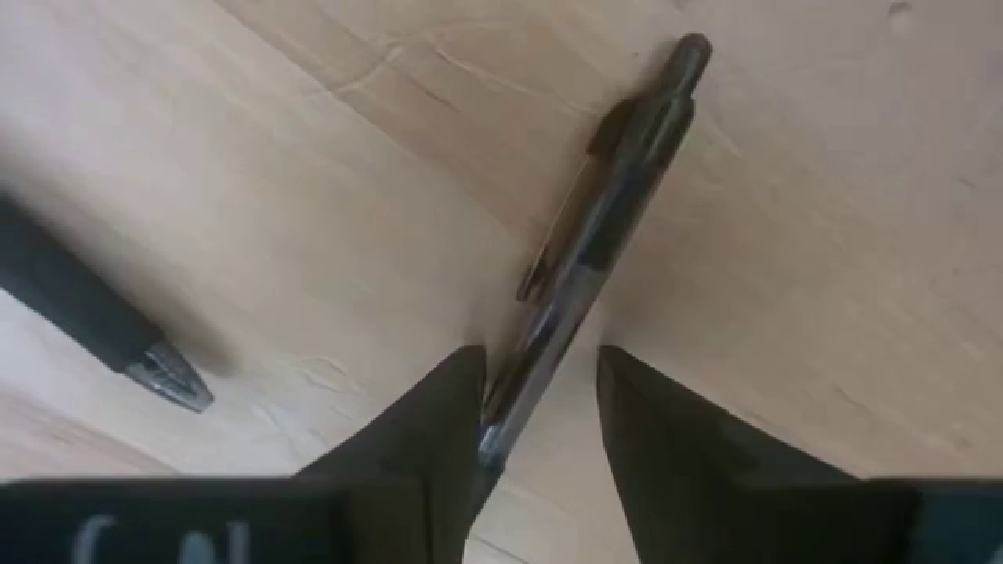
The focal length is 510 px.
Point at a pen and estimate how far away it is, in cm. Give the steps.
Position in the image: (604, 220)
Edge pixels: (544, 247), (605, 280)
Apparent span = √((605 − 544)² + (280 − 247)²) = 69 px
True span ≈ 1.3 cm
Distance = focal length × true span / apparent span = 510 × 1.3 / 69 = 9.6 cm
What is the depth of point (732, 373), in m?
0.110
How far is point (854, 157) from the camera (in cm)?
9.2
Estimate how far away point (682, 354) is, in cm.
10.8
